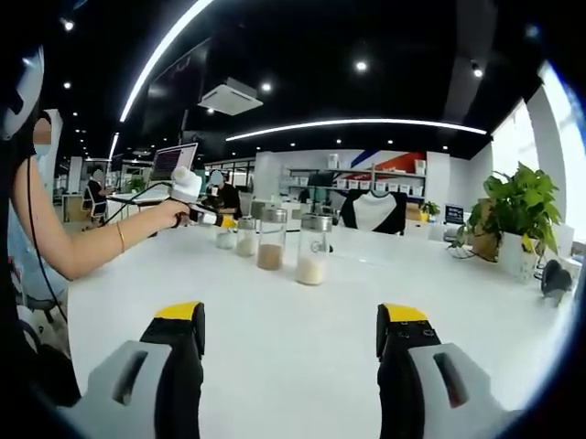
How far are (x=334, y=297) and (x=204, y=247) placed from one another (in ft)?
1.204

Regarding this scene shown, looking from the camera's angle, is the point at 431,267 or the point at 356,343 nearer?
the point at 356,343

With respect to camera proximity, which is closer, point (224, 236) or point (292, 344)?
point (292, 344)

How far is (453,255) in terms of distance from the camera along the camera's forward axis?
543 millimetres

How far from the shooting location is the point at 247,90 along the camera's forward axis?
8.733 ft

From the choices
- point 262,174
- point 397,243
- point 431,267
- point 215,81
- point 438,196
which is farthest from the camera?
point 262,174

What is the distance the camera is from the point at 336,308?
0.829 ft

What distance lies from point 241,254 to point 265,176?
5.450 meters

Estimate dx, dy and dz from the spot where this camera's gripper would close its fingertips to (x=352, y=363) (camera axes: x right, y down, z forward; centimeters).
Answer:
(5.0, 8.5, 1.5)

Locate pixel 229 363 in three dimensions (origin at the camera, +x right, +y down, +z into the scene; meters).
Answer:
(-0.055, 0.131, 0.134)

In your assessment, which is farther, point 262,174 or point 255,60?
point 262,174

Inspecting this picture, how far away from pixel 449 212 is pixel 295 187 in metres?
4.281

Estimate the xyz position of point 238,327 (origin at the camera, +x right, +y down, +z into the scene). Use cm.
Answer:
(-5.8, 12.5, 19.2)

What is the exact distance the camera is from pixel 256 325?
202 millimetres

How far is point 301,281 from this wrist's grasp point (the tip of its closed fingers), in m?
0.210

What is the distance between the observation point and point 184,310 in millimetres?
89

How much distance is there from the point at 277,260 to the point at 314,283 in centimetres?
9.6

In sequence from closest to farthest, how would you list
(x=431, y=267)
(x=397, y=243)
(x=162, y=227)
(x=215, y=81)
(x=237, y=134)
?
1. (x=162, y=227)
2. (x=431, y=267)
3. (x=397, y=243)
4. (x=215, y=81)
5. (x=237, y=134)

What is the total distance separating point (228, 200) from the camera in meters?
2.224

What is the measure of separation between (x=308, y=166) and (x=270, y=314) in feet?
18.780

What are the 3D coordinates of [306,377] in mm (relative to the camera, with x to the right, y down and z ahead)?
(15, 138, 127)

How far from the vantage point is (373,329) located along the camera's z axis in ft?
0.646

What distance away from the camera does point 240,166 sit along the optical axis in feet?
17.991

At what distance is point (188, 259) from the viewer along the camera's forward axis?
1.257ft

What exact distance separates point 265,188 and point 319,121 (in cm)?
260.6

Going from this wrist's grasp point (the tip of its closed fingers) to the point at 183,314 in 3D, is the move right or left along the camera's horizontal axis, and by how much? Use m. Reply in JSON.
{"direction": "left", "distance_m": 0.069}

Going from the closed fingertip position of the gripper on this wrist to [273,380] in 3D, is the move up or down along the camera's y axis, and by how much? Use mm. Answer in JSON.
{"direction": "down", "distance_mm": 81}
